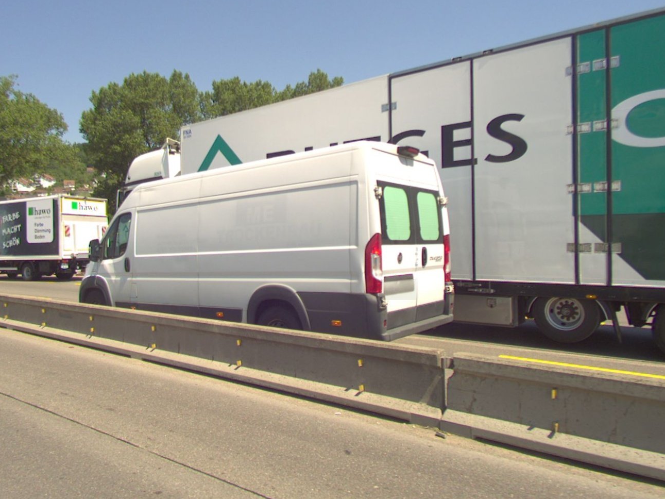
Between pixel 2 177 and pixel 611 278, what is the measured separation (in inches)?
2886

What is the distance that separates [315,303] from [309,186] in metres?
1.27

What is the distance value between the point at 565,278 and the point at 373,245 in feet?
10.6

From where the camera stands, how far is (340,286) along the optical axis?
5.47 m

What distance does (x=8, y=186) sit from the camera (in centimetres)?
6274

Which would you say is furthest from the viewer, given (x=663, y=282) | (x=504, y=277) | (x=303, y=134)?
(x=303, y=134)

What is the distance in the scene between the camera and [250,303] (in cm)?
615

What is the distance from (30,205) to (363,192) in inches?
809

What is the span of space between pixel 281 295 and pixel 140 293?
2.78 meters

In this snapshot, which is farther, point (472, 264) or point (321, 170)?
point (472, 264)

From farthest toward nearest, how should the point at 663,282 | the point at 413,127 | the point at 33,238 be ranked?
the point at 33,238 > the point at 413,127 > the point at 663,282

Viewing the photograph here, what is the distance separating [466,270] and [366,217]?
6.03 feet

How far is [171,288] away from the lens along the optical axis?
23.1 feet

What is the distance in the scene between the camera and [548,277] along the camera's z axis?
727 centimetres

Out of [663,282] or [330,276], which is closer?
[330,276]

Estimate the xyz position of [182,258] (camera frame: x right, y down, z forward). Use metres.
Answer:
(-2.06, 0.12, 6.88)

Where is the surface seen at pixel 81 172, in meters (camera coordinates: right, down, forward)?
(-33.15, -9.88, 64.21)

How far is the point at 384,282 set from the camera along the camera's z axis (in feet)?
17.1

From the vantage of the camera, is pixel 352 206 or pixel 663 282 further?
pixel 663 282

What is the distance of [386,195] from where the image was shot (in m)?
5.24

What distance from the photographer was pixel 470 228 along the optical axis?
21.9 feet

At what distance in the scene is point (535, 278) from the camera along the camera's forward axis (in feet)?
24.1

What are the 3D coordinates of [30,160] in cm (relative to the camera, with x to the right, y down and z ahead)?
(-3651, -1045, 5803)
